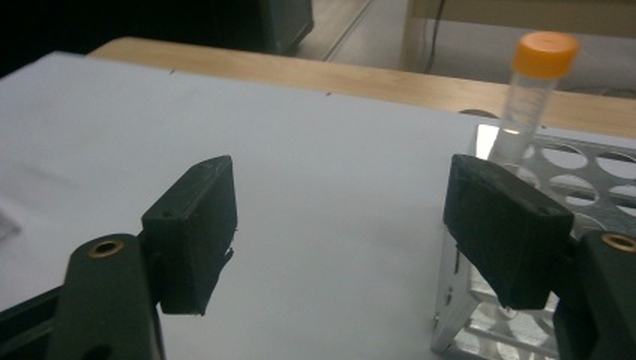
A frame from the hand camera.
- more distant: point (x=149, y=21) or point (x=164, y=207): Point (x=149, y=21)
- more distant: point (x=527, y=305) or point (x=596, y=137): Point (x=596, y=137)
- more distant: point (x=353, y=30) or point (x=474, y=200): Point (x=353, y=30)
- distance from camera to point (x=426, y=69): 150.5 cm
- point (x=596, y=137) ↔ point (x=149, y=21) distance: 143.2 cm
